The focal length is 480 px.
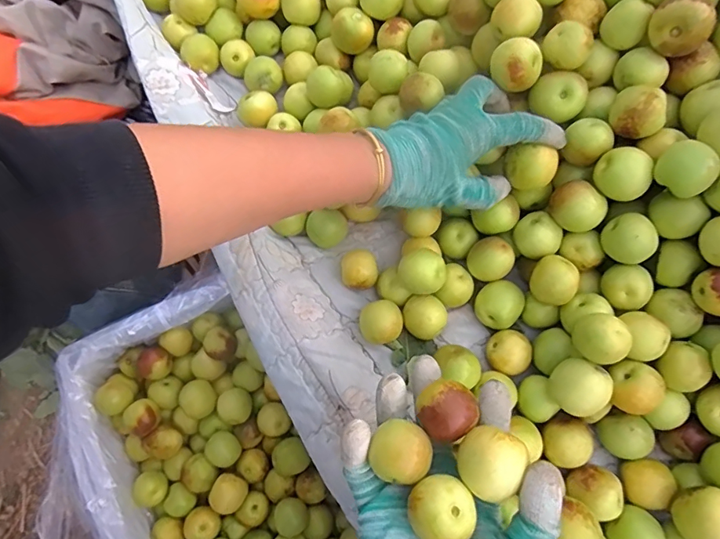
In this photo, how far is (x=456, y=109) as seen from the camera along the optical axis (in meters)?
0.347

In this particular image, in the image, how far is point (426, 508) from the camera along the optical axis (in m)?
0.252

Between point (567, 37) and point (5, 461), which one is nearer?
point (567, 37)

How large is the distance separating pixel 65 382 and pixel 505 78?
0.515m

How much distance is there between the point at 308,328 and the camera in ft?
1.249

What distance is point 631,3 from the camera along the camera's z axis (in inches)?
13.67

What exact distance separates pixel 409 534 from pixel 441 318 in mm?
160

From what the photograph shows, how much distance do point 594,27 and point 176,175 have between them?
0.335 metres

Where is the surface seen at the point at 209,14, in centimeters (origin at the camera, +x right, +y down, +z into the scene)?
(-14.9, -25.1, 46.9)

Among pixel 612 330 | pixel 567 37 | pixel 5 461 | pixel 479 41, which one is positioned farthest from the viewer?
pixel 5 461

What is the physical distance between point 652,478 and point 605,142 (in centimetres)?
24.9

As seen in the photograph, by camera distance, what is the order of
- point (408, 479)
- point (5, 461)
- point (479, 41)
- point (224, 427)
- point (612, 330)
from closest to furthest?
1. point (408, 479)
2. point (612, 330)
3. point (479, 41)
4. point (224, 427)
5. point (5, 461)

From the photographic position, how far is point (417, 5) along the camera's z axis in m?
0.435

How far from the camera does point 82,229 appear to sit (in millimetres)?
206

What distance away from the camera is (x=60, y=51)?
58.8 cm

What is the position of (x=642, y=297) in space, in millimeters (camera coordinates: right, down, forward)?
(209, 21, 352)

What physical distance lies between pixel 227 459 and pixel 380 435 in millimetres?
295

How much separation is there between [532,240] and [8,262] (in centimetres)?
33.0

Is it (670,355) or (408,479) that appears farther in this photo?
(670,355)

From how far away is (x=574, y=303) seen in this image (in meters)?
0.366

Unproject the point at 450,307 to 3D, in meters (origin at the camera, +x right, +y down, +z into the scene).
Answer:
(0.076, 0.032, 0.402)

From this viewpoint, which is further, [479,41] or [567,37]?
[479,41]

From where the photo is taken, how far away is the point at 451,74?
40.2cm
